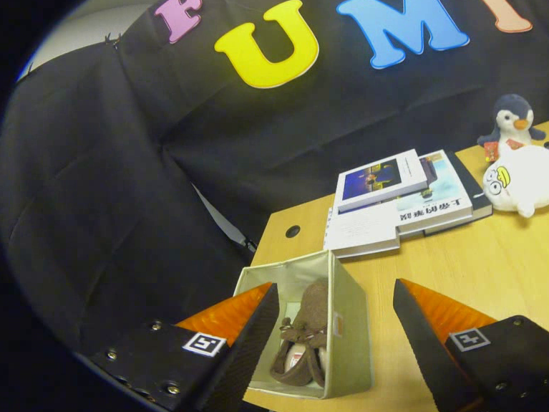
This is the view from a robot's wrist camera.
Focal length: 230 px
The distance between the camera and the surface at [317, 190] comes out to 918 millimeters.
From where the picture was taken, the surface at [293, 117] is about 753 millimeters away.
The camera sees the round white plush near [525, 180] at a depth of 245 millimeters.
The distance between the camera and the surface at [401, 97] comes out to 583 millimeters.
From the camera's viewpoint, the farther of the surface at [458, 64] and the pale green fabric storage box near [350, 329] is the surface at [458, 64].
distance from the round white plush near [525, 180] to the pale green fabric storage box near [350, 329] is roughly 449 millimeters
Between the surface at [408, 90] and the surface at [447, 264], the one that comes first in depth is the surface at [447, 264].
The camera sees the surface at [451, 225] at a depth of 386 millimeters.
